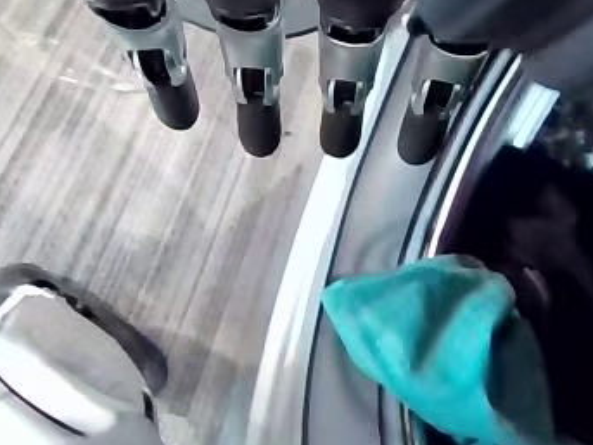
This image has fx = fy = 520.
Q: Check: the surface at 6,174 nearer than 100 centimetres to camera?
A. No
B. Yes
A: B.
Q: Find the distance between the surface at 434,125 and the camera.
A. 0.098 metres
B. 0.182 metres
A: B.
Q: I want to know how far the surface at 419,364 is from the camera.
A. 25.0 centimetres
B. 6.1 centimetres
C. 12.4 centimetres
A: A.
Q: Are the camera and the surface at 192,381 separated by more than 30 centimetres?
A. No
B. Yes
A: B.
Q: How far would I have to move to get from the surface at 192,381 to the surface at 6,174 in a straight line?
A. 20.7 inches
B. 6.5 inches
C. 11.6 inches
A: C.
